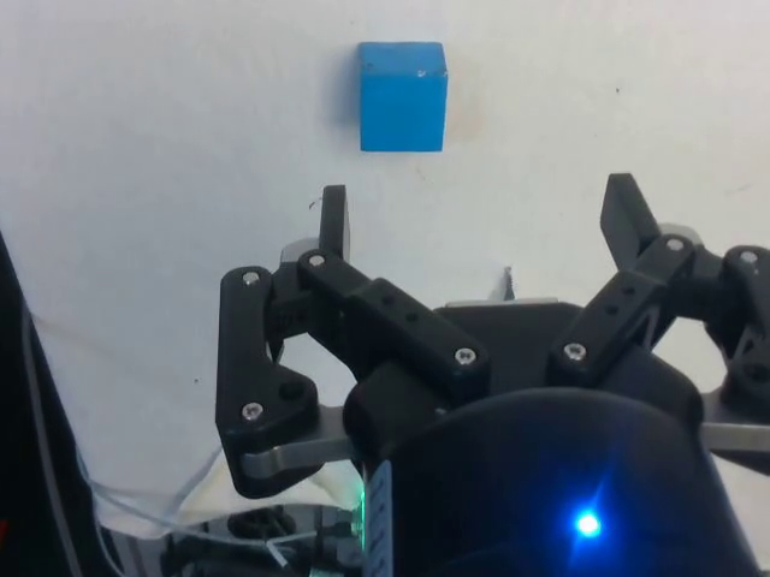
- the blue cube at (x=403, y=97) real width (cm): 5
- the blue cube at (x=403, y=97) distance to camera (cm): 42
